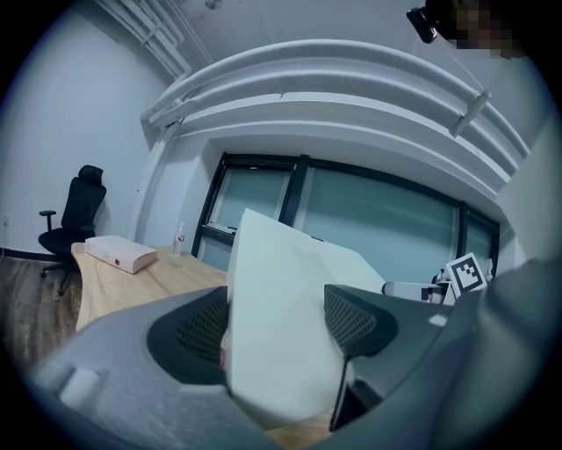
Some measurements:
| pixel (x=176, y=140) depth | 136.9 cm |
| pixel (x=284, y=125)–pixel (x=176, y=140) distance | 155.1 cm |
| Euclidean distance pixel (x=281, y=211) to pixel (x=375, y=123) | 102.1 cm |
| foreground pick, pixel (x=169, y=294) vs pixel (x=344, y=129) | Pixel (x=169, y=294) |
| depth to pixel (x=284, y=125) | 91.8 cm |
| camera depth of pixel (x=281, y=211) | 110.4 cm |
